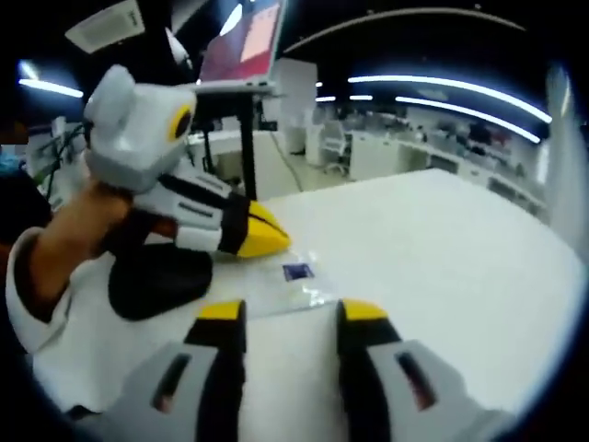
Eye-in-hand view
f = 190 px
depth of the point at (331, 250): 19.0 cm
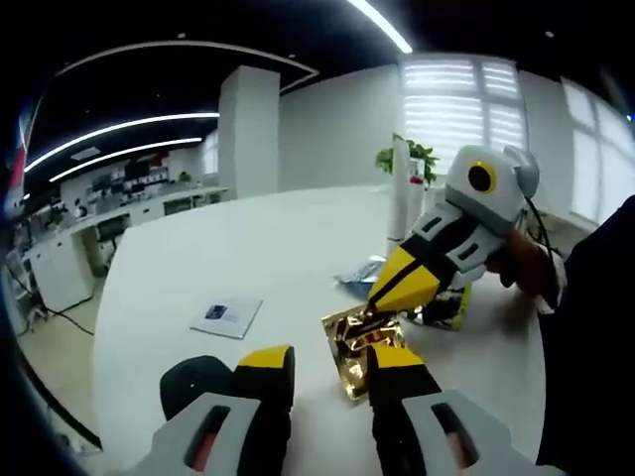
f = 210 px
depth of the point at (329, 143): 288.2 cm
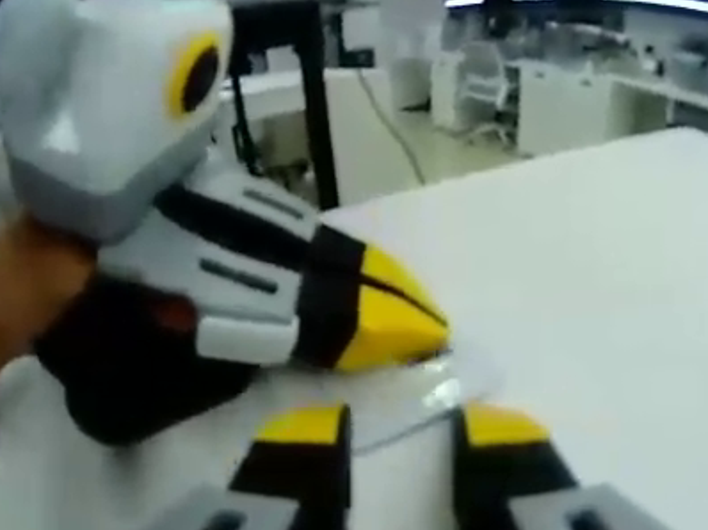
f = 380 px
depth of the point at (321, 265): 14.2 cm
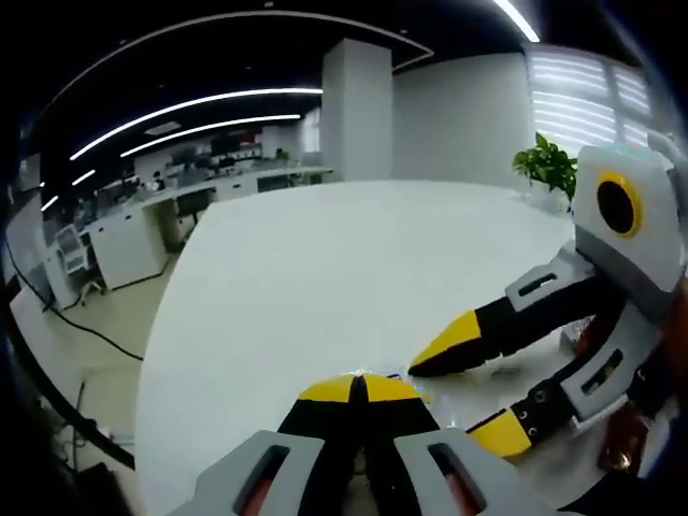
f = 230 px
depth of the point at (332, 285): 20.4 cm
